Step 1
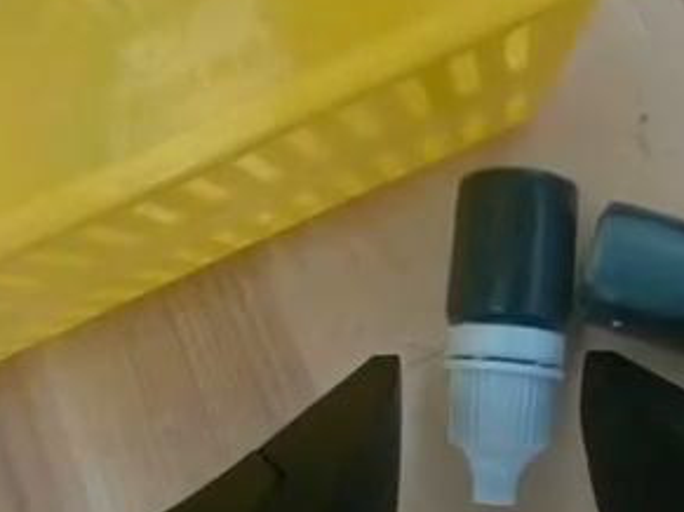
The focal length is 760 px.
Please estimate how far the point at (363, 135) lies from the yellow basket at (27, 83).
The distance of the point at (363, 135) from the yellow basket at (27, 83) is about 9.0 centimetres.
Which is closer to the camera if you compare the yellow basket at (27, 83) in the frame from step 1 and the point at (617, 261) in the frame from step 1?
Of the yellow basket at (27, 83) in the frame from step 1 and the point at (617, 261) in the frame from step 1, the lower depth value goes to the point at (617, 261) in the frame from step 1.
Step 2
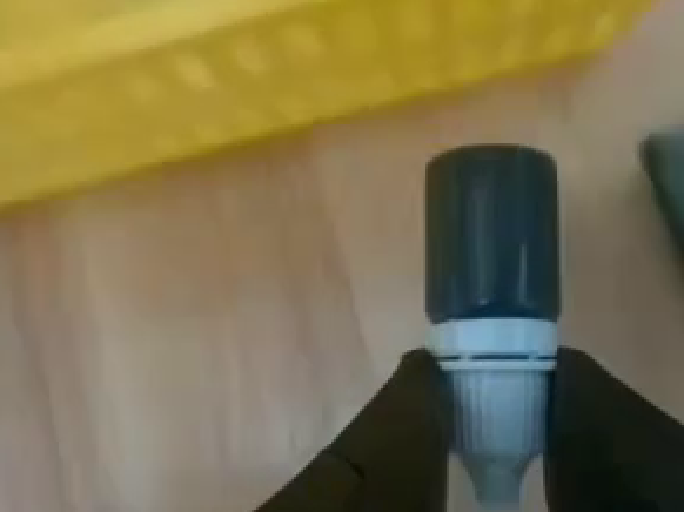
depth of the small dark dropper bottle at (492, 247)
The camera depth at the small dark dropper bottle at (492, 247) is 9.8 centimetres.
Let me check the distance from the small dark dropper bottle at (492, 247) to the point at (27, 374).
A string stretched from the small dark dropper bottle at (492, 247) to the point at (27, 374) would measure 8.5 centimetres.
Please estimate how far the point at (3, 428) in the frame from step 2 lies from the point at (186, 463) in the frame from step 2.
The vector from the point at (3, 428) in the frame from step 2 to the point at (186, 463) in the frame from step 2 has a length of 3.3 centimetres.
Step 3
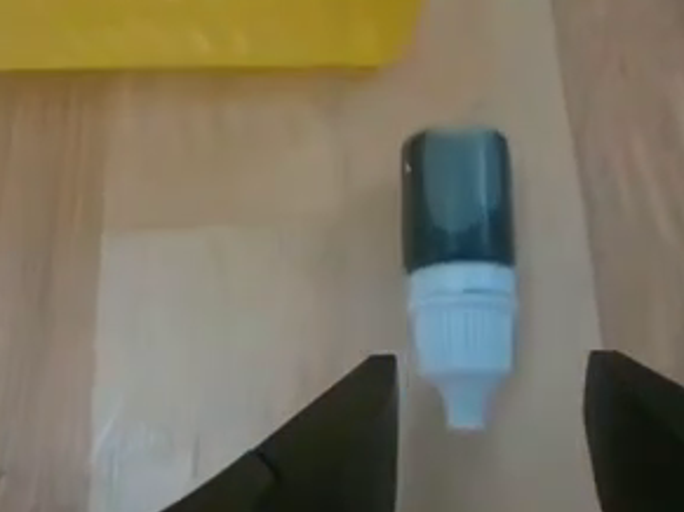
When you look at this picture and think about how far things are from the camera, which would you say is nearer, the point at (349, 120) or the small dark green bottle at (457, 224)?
Between the point at (349, 120) and the small dark green bottle at (457, 224), the one closer to the camera is the small dark green bottle at (457, 224).
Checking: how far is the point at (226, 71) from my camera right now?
Measured from the camera, the point at (226, 71) is 15.1 centimetres away.
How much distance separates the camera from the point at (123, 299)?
From the viewpoint of this photo, the point at (123, 299) is 13.9 centimetres away.
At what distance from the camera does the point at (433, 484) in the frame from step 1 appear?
From the look of it, the point at (433, 484) in the frame from step 1 is 12.0 centimetres from the camera.
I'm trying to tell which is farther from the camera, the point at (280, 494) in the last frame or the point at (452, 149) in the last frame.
Of the point at (280, 494) in the last frame and the point at (452, 149) in the last frame, the more remote from the camera is the point at (452, 149) in the last frame.
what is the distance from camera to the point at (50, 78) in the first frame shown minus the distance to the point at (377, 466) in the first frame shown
The depth offset of the point at (50, 78) in the first frame shown relative to the point at (377, 466) in the first frame shown is 7.7 centimetres.
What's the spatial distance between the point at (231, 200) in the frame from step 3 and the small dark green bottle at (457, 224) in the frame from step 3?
A straight line from the point at (231, 200) in the frame from step 3 to the small dark green bottle at (457, 224) in the frame from step 3 would be 4.5 centimetres long.
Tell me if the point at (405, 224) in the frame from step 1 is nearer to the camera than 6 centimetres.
No.
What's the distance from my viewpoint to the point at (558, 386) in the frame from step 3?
Seen from the camera, the point at (558, 386) in the frame from step 3 lies at a depth of 12.7 centimetres.
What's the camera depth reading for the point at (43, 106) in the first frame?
The point at (43, 106) in the first frame sits 15.7 centimetres from the camera.
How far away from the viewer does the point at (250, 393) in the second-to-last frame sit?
The distance from the camera to the point at (250, 393) in the second-to-last frame is 12.8 centimetres.
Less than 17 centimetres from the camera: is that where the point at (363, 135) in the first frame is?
Yes.
